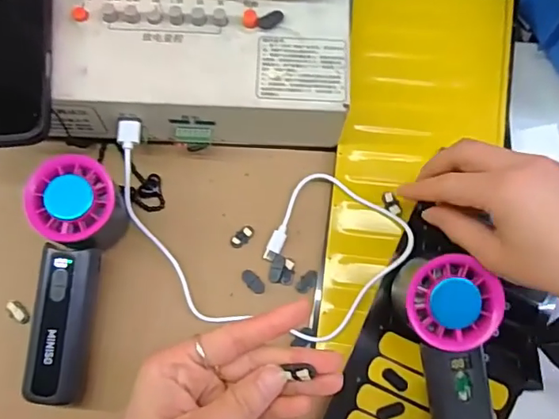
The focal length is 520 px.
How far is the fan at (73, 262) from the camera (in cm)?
33.6
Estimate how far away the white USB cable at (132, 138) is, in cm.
36.9
